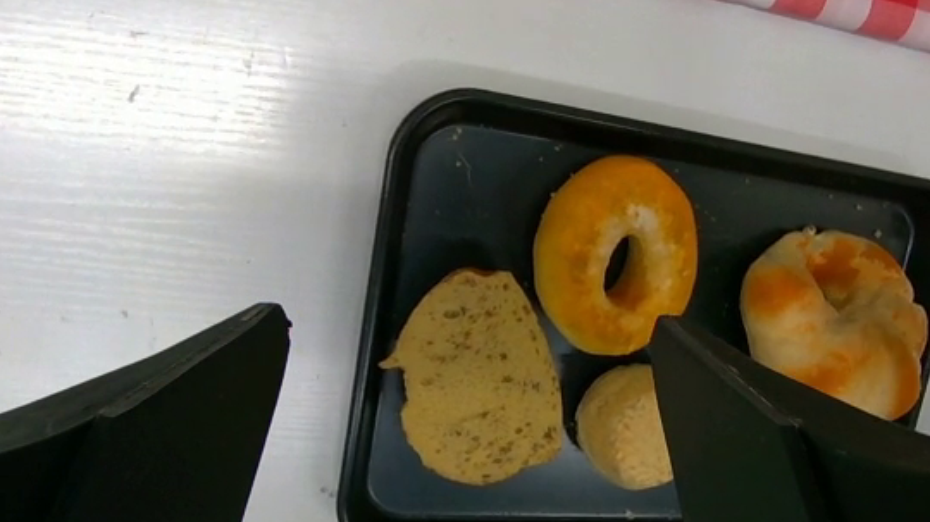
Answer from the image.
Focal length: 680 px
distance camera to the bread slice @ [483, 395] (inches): 13
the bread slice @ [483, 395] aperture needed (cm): 7
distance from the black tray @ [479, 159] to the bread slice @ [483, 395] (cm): 12
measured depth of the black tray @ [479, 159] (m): 0.34
